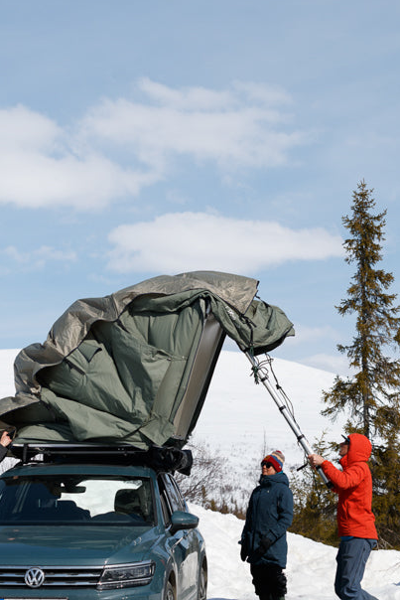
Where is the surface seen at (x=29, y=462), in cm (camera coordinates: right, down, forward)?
(-162, 154, 969)

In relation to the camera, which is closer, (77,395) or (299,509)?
(77,395)

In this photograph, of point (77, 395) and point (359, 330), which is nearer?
point (77, 395)

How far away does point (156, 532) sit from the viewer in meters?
8.35

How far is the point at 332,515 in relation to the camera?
1397 inches

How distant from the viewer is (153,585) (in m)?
7.62

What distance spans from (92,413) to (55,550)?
2.07 metres

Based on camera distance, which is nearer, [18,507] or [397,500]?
[18,507]

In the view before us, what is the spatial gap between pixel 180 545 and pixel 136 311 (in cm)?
221

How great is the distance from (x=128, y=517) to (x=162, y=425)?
45.2 inches

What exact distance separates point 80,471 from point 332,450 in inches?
1189

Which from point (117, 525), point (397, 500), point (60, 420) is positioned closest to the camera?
point (117, 525)

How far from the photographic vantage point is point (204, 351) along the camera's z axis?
10252 mm

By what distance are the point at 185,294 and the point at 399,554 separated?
39.8 ft

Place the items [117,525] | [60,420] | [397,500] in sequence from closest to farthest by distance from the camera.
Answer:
[117,525] < [60,420] < [397,500]

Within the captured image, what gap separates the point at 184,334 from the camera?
379 inches

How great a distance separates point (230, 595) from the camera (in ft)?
57.7

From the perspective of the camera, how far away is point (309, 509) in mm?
35586

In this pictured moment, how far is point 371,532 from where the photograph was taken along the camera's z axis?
956 centimetres

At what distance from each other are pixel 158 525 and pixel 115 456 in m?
1.28

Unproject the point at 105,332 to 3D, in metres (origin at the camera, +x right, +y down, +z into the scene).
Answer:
(-0.90, 0.31, 9.71)

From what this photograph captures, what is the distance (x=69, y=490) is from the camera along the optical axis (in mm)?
8804

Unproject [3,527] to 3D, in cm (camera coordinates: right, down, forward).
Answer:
(-160, 186, 832)
